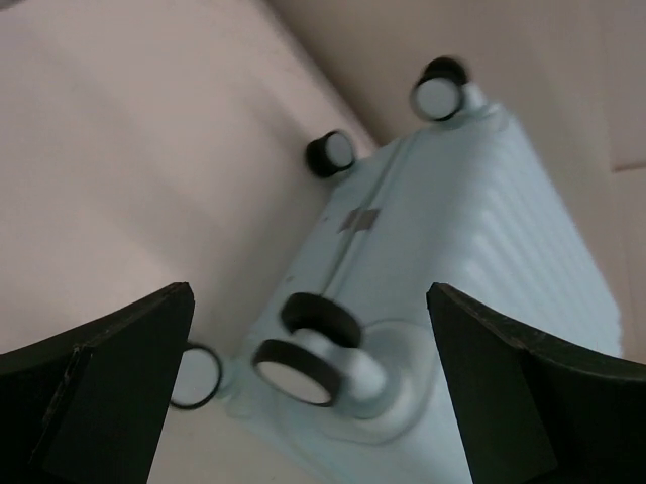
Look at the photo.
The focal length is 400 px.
If the luggage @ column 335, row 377 and the black twin caster wheel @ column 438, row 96 were packed into a tray keeping their left-to-right order from the photo, which end would the luggage go in, left or right?
Left
To crop this photo so the luggage is cut out but the black twin caster wheel stays in, which side should be trimmed: right or left?
Left
First claim: the black twin caster wheel is not nearer the camera than the luggage. Second claim: the luggage is not nearer the camera than the black twin caster wheel. Which is mistaken, the second claim or the first claim?
The second claim
